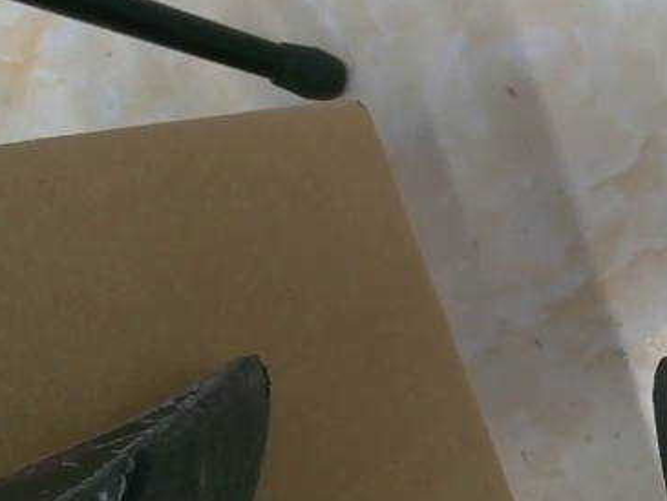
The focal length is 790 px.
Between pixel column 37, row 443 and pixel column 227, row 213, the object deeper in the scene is pixel column 227, row 213.
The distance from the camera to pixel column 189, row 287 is 0.160 m.
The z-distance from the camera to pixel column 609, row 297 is 0.253 m.
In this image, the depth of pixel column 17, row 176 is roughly 0.149 m.
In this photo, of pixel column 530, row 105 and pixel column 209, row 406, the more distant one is pixel column 530, row 105.
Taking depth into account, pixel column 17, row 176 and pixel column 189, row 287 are 0.035 m apart.
